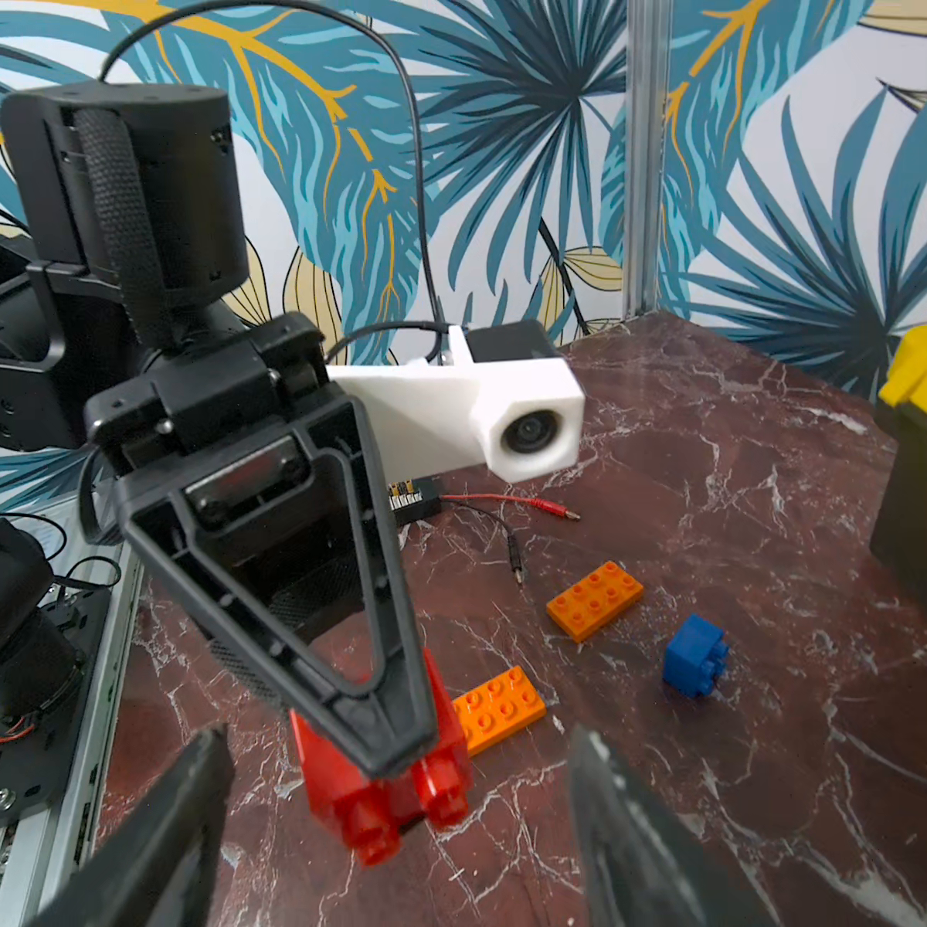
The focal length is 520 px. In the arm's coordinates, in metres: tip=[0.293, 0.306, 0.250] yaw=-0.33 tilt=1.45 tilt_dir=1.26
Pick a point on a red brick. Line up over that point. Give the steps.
Red brick: pixel (384, 802)
Going straight down, the gripper lands at: (397, 752)
Error right in the image ≈ -0.008 m
Error up in the image ≈ 0.006 m (measured in the arm's xy plane; from this camera angle, the point appears below the landing spot)
Image right, in the arm's axes = (cos(yaw), sin(yaw)) = (cos(-0.33), sin(-0.33)) = (0.946, -0.324)
Image up, in the arm's axes = (-sin(yaw), cos(yaw)) = (0.324, 0.946)
Move = error right · image right + error up · image up = -0.008 · (0.946, -0.324) + 0.006 · (0.324, 0.946) = (-0.006, 0.008) m
Goal = tip + move = (0.293, 0.306) + (-0.006, 0.008) = (0.287, 0.314) m
Length of the move = √((-0.006)² + 0.008²) = 0.010 m
Lined up before the move (within 0.02 m)? 0.010 < 0.02, so yes
